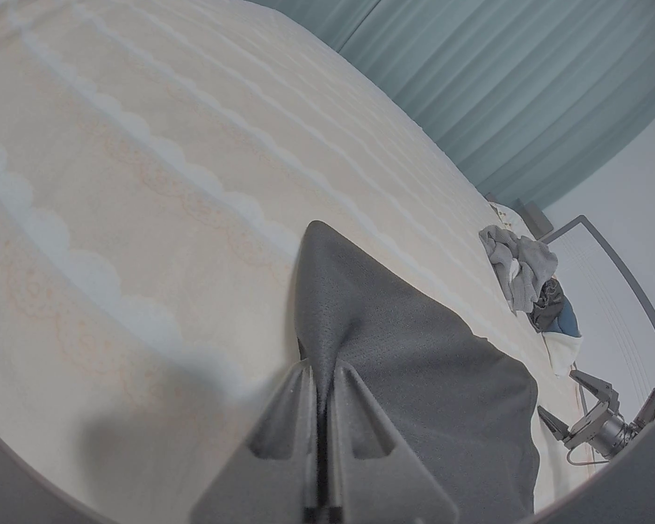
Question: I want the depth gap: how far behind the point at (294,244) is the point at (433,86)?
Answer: Around 943 millimeters, I think.

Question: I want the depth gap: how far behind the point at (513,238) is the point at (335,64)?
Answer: Around 103 millimeters, I think.

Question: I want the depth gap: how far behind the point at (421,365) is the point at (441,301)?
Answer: Around 82 millimeters, I think.

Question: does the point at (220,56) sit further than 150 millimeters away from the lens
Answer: Yes

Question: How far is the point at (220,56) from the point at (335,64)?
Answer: It's about 568 millimeters.

